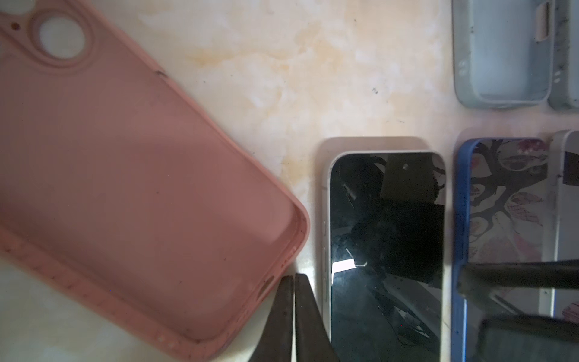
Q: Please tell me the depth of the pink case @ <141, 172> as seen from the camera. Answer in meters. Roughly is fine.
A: 0.08m from the camera.
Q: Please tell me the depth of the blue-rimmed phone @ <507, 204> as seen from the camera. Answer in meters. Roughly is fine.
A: 0.13m from the camera.
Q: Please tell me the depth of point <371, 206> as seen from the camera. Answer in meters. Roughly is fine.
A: 0.10m from the camera.
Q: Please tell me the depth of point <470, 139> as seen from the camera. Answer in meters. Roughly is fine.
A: 0.12m from the camera.
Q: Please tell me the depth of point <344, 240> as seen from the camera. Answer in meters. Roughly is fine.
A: 0.10m from the camera.
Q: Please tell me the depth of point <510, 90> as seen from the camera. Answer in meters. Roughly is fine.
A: 0.14m from the camera.
